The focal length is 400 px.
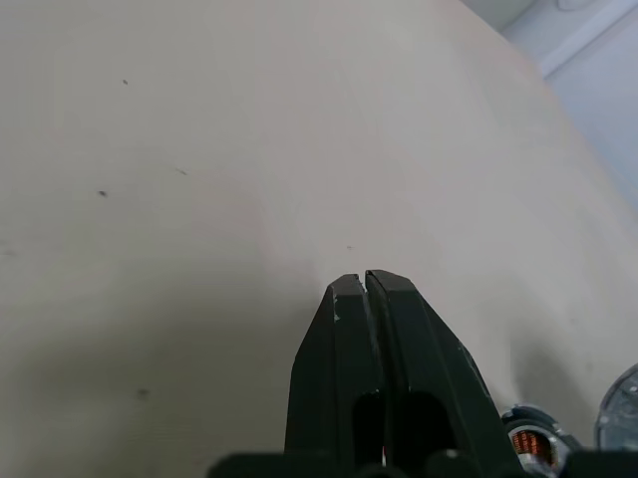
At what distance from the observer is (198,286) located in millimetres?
124

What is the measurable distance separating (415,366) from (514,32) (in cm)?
105.9

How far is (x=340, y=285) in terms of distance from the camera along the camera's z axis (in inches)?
3.42

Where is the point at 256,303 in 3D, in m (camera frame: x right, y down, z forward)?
(-0.022, 0.021, 0.134)

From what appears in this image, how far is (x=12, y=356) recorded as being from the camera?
3.63 inches

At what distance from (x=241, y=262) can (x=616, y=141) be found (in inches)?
38.06

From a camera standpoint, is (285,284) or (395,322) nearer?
(395,322)

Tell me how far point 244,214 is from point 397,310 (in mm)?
88

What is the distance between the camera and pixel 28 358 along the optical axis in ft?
0.31

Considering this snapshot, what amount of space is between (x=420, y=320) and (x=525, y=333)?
19.7cm

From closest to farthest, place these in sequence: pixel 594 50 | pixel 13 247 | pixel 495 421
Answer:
pixel 495 421
pixel 13 247
pixel 594 50

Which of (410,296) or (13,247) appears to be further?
(13,247)

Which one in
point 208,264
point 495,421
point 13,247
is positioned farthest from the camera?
point 208,264

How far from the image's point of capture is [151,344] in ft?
0.36

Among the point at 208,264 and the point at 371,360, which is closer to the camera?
the point at 371,360

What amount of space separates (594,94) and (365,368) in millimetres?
1028

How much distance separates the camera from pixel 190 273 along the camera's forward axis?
12.5 cm

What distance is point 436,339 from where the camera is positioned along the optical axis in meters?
0.07

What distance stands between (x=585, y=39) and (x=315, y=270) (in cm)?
100.2

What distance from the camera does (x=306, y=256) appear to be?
0.16 m

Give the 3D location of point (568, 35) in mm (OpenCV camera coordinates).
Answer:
(547, -455, 863)

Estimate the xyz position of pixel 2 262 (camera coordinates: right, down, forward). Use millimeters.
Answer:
(-81, 6, 98)

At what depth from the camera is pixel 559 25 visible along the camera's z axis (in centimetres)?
87.0
